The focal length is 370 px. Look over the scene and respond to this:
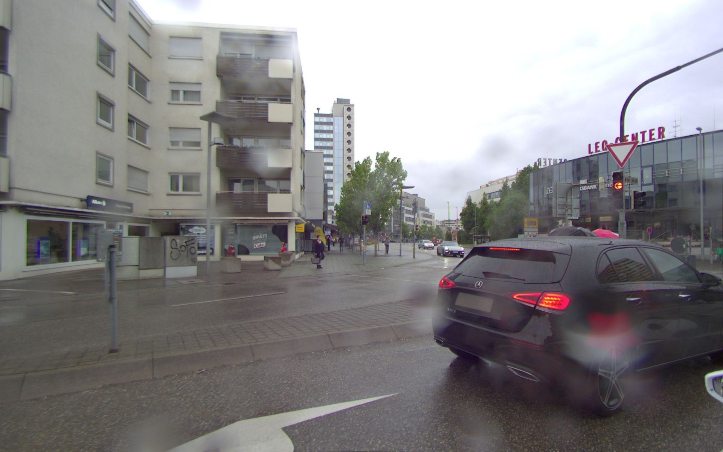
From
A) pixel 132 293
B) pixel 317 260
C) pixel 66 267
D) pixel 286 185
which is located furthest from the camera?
pixel 286 185

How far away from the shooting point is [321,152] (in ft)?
113

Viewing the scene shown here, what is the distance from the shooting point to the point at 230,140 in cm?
2326

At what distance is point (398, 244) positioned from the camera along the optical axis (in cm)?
3425

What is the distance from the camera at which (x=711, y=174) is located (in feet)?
118

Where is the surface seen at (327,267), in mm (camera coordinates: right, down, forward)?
(-1638, 1645, 16330)

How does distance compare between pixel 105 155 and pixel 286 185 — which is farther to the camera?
pixel 286 185

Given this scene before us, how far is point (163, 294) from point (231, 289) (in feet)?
8.46

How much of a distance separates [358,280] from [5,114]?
13606 mm

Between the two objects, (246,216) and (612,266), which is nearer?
(612,266)

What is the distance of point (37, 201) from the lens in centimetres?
1396

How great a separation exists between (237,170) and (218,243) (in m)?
4.96

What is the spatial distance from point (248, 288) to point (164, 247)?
34.1 ft

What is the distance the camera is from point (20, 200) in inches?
523

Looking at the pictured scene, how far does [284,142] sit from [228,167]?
4466mm

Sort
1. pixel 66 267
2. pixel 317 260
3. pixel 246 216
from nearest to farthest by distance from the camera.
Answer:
pixel 66 267 → pixel 317 260 → pixel 246 216

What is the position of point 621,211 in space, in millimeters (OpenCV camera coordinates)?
(33170, -2153, 47874)

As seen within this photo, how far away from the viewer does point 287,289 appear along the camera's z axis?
934 inches

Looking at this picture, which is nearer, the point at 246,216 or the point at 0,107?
the point at 0,107

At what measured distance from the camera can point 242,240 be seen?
2370 centimetres

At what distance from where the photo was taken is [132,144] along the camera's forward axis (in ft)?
69.7

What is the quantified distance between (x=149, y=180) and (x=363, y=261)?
46.4ft

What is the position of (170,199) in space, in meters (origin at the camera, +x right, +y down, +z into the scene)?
(-12.12, -1.79, 23.14)
